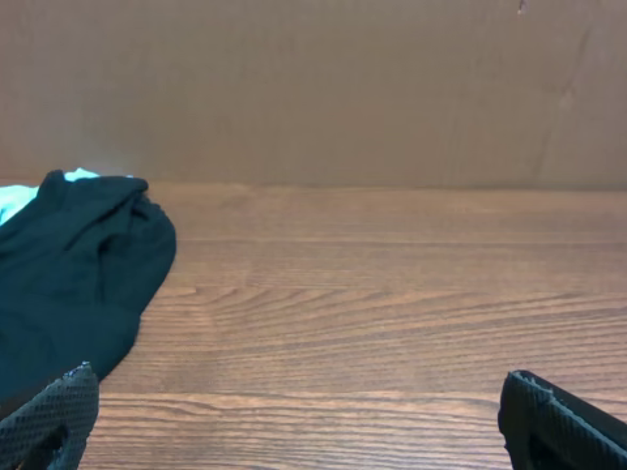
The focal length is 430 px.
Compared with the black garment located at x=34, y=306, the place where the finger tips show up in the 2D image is lower.
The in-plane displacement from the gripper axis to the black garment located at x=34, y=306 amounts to 21.0 cm left and 12.3 cm down.
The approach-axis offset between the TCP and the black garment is 20.1 cm.
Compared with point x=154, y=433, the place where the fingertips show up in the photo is higher.
